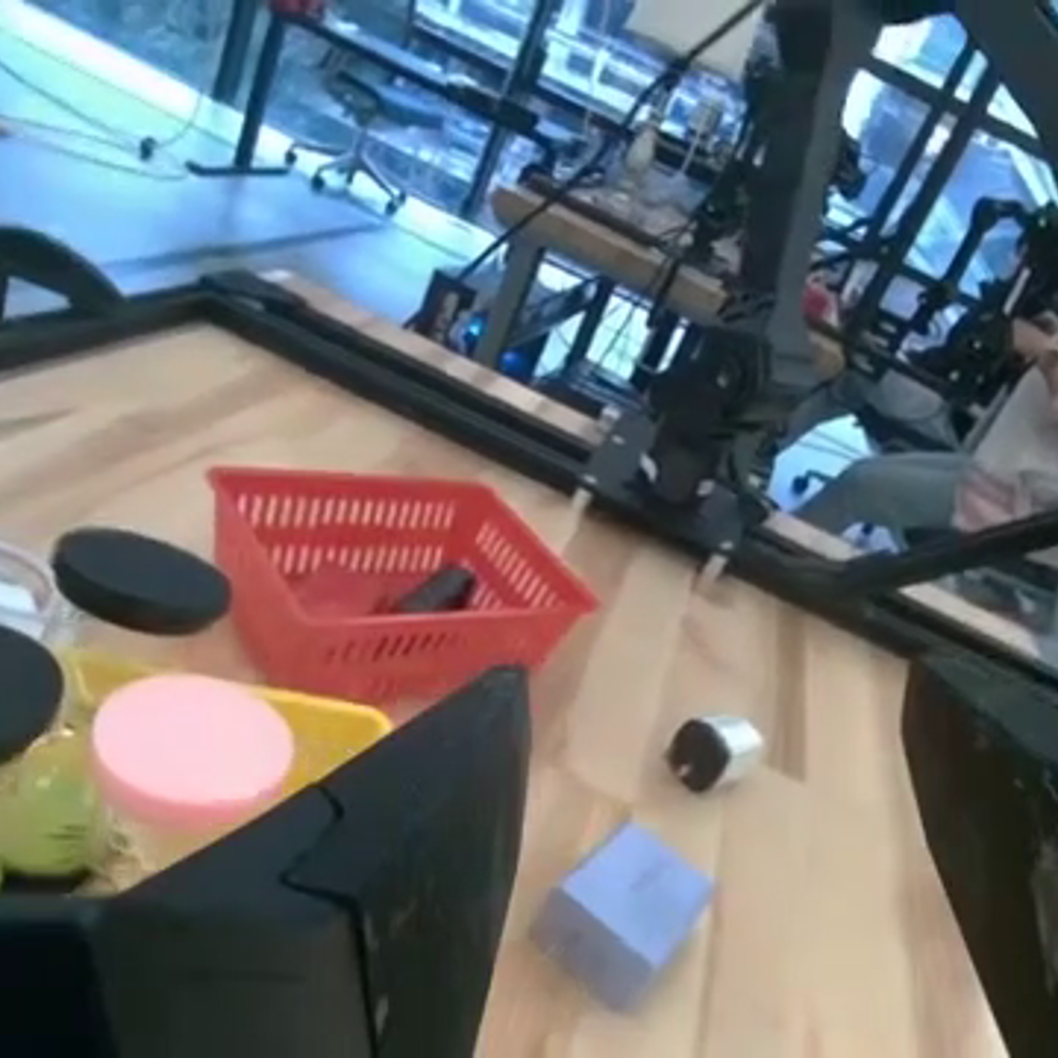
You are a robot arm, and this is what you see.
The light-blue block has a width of 4.5 centimetres.
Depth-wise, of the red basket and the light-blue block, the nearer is the light-blue block.
